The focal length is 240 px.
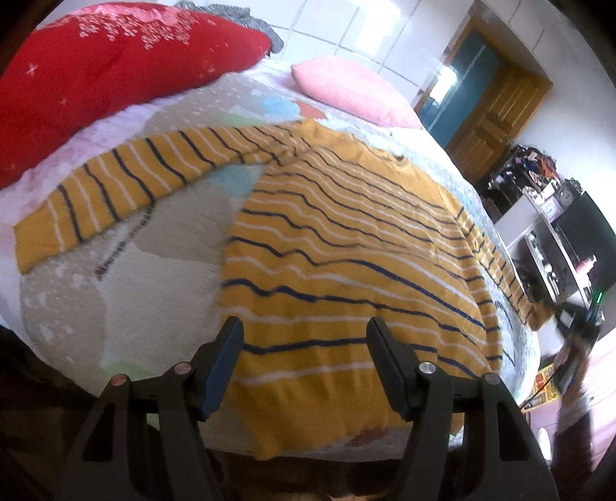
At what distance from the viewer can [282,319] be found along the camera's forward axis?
15.5 cm

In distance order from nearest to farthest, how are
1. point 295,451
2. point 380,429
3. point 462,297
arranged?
point 295,451
point 380,429
point 462,297

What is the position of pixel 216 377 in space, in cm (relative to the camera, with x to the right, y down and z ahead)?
(-3.3, 4.3, 7.4)

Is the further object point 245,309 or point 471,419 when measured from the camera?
point 245,309

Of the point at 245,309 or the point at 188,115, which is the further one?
the point at 188,115

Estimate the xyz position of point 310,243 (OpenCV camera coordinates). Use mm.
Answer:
(4, -12, 207)

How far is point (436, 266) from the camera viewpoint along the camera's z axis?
24.4 cm

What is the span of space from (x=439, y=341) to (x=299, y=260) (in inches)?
6.50

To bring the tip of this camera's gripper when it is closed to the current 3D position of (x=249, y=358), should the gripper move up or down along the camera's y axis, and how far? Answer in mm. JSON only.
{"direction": "down", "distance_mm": 25}

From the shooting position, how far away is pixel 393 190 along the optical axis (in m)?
0.36

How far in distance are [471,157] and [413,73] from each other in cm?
133.7

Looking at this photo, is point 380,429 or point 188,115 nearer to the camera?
point 380,429

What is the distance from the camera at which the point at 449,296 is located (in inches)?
9.62

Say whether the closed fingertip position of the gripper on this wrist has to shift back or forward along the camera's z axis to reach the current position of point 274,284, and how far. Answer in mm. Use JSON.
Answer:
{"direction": "forward", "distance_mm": 32}

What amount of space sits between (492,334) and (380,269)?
21.5cm

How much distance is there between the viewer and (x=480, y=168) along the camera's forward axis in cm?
206.5

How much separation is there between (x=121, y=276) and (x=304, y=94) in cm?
70.7

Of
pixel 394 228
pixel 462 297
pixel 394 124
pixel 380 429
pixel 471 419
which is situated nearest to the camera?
pixel 471 419

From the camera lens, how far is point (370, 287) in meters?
0.21

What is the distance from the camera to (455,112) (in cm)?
234.8

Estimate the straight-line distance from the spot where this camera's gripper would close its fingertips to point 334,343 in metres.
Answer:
0.05

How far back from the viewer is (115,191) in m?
0.17

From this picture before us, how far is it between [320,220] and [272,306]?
0.12 metres

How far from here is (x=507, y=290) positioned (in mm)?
371

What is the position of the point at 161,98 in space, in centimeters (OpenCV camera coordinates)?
(-29.5, -32.4, 33.2)

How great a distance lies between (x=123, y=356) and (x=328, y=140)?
43.3cm

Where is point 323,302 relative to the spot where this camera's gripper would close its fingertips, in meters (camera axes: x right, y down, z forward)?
(0.014, 0.000, 0.050)
